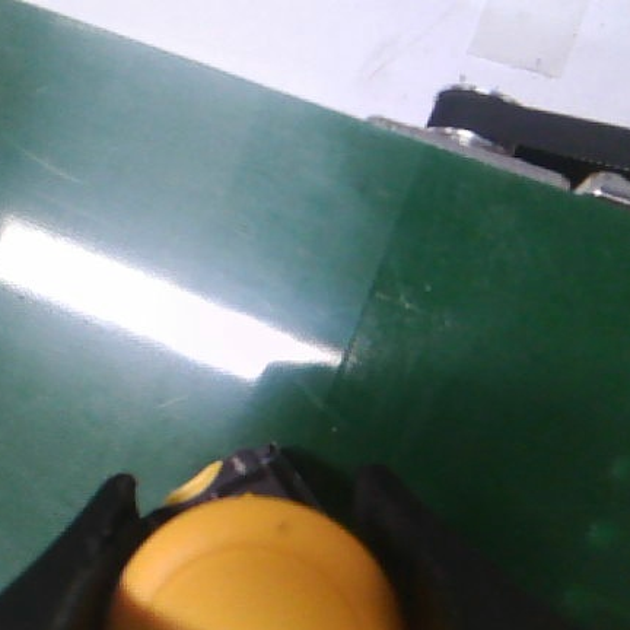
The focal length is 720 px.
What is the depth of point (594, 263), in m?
0.15
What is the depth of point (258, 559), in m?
0.09
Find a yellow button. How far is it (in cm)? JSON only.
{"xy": [251, 598], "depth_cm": 8.3}
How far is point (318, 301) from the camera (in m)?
0.16
